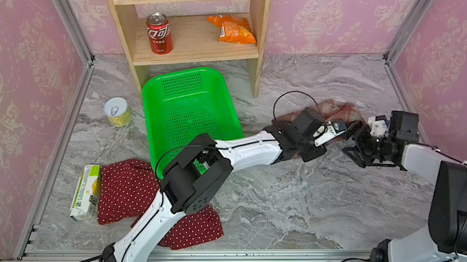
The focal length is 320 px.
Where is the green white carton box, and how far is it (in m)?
(85, 197), 0.842 m
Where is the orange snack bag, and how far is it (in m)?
(234, 29), 0.919 m
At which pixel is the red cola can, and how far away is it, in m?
(158, 26), 0.859 m
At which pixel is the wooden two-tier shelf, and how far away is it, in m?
(172, 9), 1.098 m
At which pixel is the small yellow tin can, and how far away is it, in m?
(117, 111), 1.003 m
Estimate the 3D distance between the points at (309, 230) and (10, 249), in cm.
78.7
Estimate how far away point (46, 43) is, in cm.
99.7
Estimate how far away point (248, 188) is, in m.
0.904
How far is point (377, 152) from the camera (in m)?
0.800
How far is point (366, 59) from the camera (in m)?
1.225
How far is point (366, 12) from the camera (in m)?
1.099
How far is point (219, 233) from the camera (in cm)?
81.5
